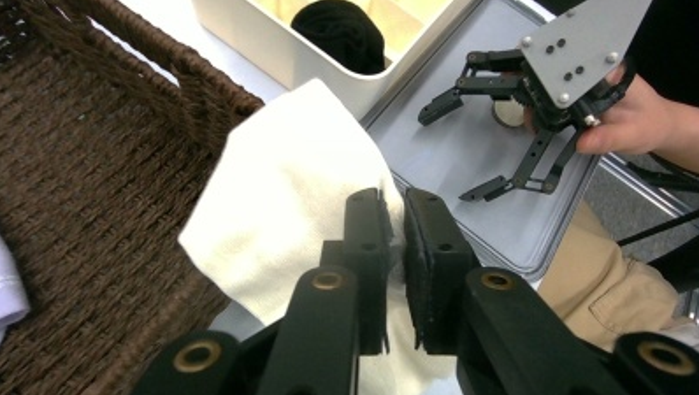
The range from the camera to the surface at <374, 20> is 354 millimetres.
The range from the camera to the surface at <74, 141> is 279 millimetres.
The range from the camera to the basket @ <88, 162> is 276 millimetres.
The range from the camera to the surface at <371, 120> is 340 millimetres.
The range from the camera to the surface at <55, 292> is 243 millimetres.
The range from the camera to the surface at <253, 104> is 188 millimetres.
